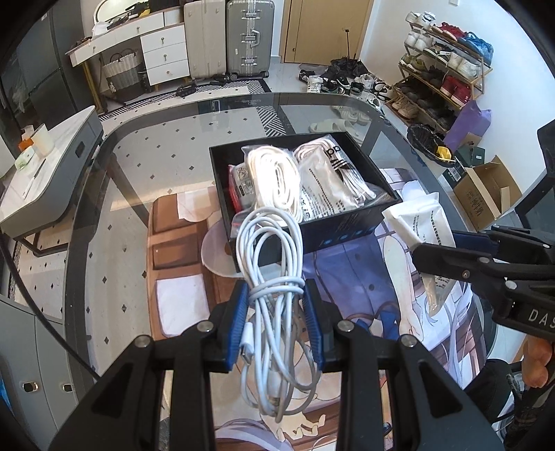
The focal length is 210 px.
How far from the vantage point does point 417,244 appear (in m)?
0.116

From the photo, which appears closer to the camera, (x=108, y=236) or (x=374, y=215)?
(x=374, y=215)

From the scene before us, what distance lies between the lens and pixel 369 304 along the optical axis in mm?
213

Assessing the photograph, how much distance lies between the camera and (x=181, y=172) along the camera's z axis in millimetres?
804

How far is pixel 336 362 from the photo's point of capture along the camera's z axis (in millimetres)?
66

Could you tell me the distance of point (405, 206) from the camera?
120 mm

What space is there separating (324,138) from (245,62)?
5.237 feet

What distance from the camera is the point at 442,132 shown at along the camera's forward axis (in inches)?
40.07

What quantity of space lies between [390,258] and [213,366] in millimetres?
246

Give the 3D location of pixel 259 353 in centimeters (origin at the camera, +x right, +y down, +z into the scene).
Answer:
(-0.7, 5.6, 8.5)

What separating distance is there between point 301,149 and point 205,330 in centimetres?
21.8

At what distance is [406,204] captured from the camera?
121 millimetres

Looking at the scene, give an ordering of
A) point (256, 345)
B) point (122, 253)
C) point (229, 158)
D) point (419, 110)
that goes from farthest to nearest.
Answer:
1. point (419, 110)
2. point (122, 253)
3. point (229, 158)
4. point (256, 345)

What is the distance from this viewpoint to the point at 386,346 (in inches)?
2.64

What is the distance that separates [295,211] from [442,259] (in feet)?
0.444

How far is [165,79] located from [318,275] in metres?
1.835

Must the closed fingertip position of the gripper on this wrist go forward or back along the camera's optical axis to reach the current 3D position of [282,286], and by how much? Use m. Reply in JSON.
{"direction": "back", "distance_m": 0.026}

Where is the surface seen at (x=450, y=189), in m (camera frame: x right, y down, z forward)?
(1.098, -0.260, 0.996)

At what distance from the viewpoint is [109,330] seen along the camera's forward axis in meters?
0.508

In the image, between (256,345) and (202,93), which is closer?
(256,345)

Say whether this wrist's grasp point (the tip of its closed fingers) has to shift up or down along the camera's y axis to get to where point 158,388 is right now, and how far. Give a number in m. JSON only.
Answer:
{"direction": "down", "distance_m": 0.022}

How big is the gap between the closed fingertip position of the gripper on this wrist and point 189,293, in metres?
0.120

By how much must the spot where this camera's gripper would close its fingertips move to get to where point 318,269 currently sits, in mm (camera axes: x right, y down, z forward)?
(46, 8, 98)

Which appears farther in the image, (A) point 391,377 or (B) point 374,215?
(B) point 374,215

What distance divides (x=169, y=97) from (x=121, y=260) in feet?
4.181

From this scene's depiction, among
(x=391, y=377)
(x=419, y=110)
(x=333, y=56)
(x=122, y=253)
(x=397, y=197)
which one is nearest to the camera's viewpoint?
(x=391, y=377)

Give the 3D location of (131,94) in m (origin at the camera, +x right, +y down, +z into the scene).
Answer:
(-1.224, -1.149, 1.206)
